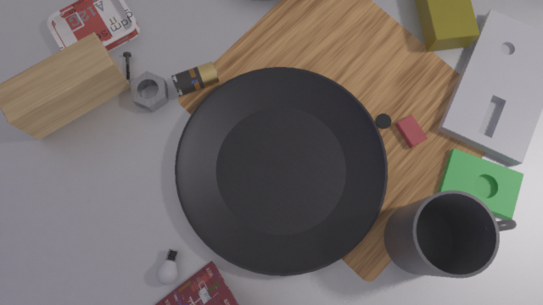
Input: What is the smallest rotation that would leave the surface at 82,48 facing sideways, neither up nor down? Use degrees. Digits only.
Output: 90
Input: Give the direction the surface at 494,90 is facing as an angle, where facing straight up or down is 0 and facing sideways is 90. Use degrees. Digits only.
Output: 0
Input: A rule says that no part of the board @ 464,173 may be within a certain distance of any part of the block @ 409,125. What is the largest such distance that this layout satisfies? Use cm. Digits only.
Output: 3.1
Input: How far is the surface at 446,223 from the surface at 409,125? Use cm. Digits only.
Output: 11.7
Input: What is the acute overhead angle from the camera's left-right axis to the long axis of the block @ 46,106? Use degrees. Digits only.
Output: 33
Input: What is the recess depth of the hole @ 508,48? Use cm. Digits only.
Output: 0.6
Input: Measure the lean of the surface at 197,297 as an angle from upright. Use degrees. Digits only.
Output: 44
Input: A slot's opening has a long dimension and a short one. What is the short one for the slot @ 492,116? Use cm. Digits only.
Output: 1.6
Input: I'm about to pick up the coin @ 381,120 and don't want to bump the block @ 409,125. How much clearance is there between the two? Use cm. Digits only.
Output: 0.4
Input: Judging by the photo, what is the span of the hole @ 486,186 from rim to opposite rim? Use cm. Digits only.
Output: 2.7
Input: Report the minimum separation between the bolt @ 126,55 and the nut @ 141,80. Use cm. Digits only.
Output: 1.1
